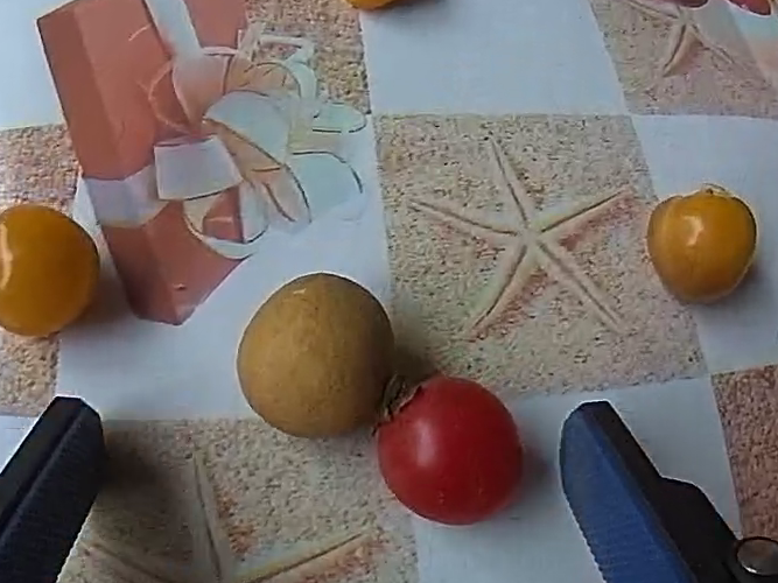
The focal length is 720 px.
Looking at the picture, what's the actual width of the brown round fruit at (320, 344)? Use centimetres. Something like 2.4 centimetres.
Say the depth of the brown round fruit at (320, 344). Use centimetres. About 10.6 centimetres from the camera.
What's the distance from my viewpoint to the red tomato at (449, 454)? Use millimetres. Somewhere near 102 millimetres.
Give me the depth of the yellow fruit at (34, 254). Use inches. Depth: 4.5 inches.
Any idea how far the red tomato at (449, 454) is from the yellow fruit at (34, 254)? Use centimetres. 7.4 centimetres or so.
